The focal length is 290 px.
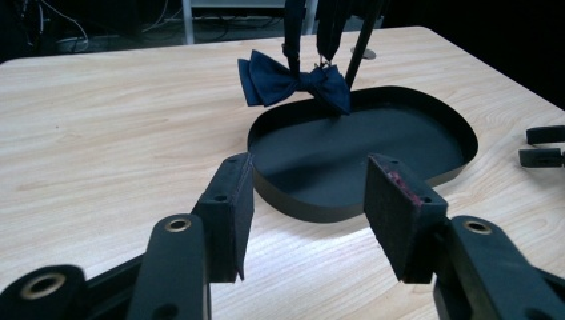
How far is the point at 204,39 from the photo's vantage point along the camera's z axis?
1.762 meters

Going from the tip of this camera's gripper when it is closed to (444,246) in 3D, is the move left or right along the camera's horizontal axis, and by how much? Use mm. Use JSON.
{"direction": "right", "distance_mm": 29}

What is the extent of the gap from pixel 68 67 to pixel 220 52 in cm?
21.1

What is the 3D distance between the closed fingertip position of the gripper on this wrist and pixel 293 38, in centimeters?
16.0

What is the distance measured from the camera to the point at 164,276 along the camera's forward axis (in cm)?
5.3

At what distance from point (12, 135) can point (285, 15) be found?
306 mm

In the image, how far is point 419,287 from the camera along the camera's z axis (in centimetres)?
25.0

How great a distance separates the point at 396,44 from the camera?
585mm

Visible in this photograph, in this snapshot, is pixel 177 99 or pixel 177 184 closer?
pixel 177 184

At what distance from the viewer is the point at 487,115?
1.484ft

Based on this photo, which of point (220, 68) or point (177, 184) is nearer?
point (177, 184)

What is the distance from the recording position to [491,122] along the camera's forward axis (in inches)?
17.41

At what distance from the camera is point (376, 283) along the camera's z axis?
0.814 feet

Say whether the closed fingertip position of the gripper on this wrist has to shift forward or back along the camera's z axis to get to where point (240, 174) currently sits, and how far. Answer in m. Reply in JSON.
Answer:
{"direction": "back", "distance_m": 0.026}

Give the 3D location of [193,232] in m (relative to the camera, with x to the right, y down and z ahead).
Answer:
(-0.020, 0.016, 0.065)

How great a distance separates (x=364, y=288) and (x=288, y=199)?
0.099 m

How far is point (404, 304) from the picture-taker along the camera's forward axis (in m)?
0.238

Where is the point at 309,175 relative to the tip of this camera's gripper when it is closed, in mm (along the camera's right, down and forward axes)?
(20, 9, 202)

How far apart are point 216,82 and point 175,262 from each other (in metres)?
0.388

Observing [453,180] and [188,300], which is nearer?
[188,300]

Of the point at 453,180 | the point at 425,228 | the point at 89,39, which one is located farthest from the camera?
the point at 89,39

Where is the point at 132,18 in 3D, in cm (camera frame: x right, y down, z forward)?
(-71.3, -67.5, 136.2)

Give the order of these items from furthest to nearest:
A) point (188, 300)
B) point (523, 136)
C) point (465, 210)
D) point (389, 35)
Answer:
point (389, 35), point (523, 136), point (465, 210), point (188, 300)

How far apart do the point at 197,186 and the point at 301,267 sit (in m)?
0.128

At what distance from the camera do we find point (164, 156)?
30.9cm

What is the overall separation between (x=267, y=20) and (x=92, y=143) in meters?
2.019

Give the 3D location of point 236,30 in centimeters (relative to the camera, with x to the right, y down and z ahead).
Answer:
(-30.5, -85.9, 190.0)
